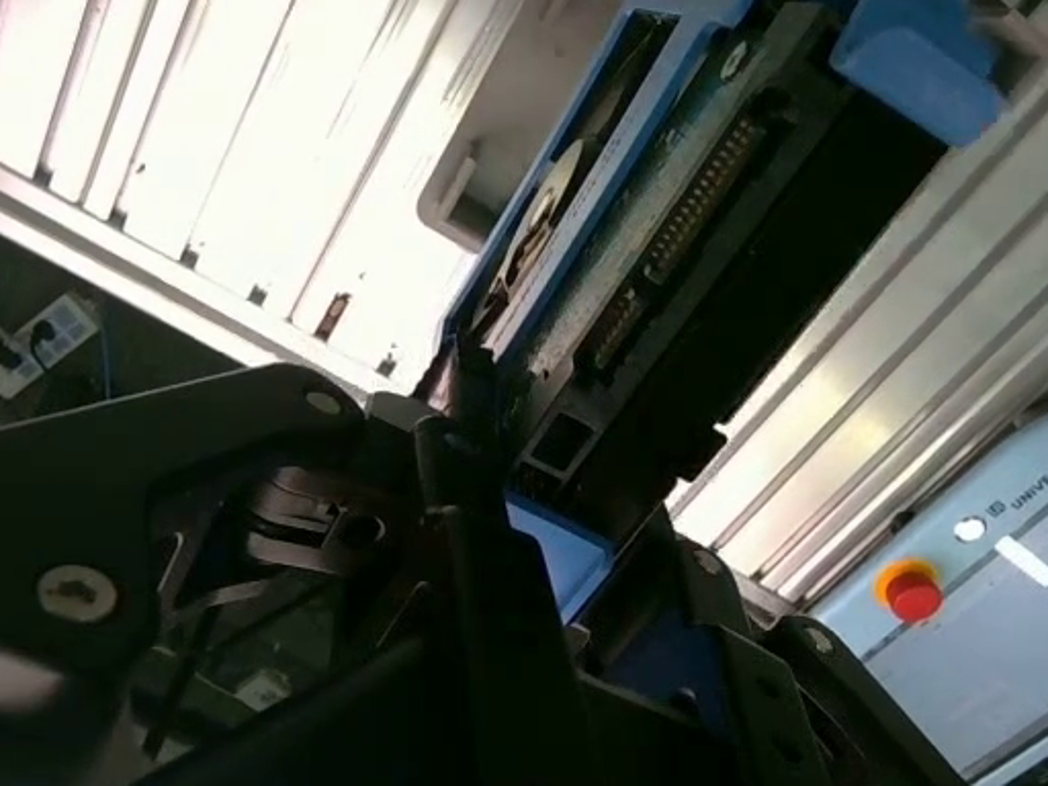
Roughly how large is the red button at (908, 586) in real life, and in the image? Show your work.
True span ≈ 3.8 cm
Edges: (908, 559), (908, 623)
Span in the image = 623 - 559 = 64 px
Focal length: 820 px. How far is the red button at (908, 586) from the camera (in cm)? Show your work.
Distance = focal length × true span / span in the image = 820 × 3.8 / 64 = 48.7 cm
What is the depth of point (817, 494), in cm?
50.5
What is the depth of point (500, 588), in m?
0.088
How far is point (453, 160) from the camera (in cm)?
39.9
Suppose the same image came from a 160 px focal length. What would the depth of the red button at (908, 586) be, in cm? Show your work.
Distance = focal length × true span / span in the image = 160 × 3.8 / 64 = 9.5 cm
